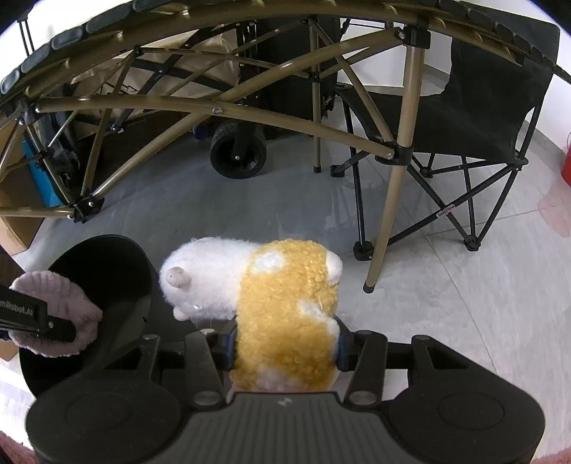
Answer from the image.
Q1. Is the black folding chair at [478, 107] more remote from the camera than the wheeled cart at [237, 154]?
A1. no

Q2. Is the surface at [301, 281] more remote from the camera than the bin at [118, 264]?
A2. no

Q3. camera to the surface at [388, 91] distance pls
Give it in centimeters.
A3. 115.3 cm

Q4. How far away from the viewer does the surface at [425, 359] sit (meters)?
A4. 0.071 m

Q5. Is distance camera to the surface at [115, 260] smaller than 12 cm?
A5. no

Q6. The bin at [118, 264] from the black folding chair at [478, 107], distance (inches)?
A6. 29.3 in

